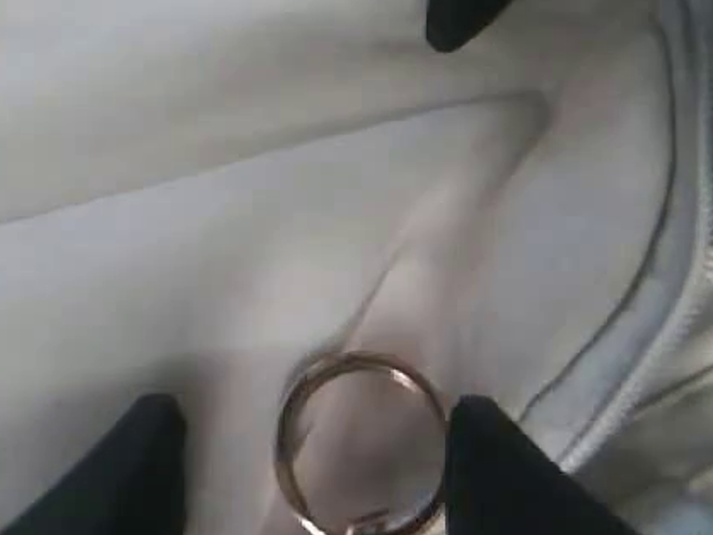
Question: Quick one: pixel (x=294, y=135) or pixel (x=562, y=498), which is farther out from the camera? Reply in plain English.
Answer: Pixel (x=294, y=135).

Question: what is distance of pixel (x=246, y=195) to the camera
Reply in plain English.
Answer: About 14.5 cm.

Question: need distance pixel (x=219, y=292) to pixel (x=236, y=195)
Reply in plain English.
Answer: Best guess: 1.8 cm.

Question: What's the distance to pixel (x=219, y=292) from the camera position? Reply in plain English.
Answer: It's roughly 14.0 cm from the lens.

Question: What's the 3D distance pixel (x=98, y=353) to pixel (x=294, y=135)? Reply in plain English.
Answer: ~5.2 cm

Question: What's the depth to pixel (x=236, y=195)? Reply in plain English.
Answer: Roughly 14.5 cm from the viewpoint.

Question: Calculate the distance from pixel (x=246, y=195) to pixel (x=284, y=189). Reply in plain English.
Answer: Straight line: 0.7 cm.

